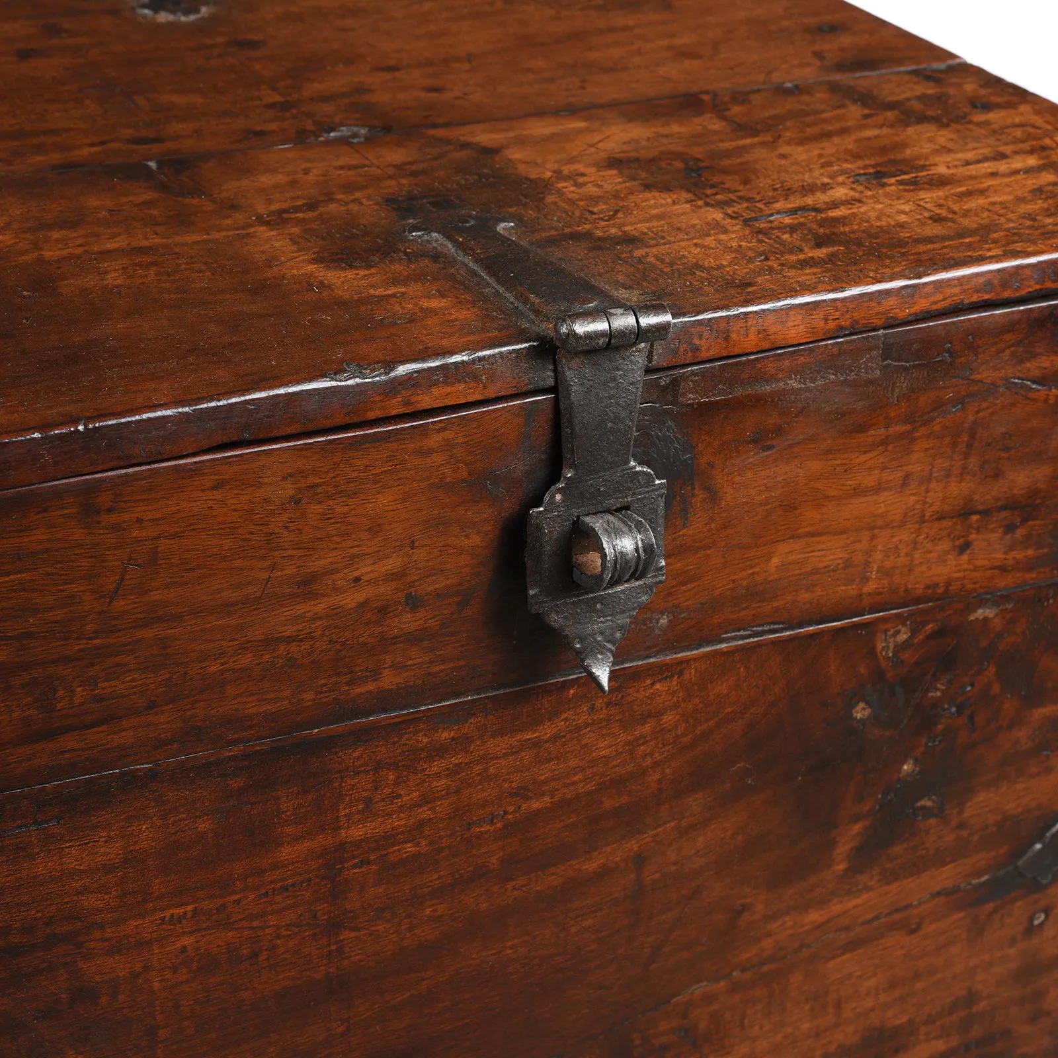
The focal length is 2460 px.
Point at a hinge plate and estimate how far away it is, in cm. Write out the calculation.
Location: (592, 439)
Edge pixels: (511, 223), (608, 685)
Size in the image = sqrt((608 - 511)^2 + (685 - 223)^2) = 472 px
Actual size: about 19.0 cm
Distance from the camera = focal length * actual size / size in the image = 2460 * 19.0 / 472 = 99.0 cm
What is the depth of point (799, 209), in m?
1.079
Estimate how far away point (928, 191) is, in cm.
109.8
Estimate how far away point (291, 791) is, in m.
1.017
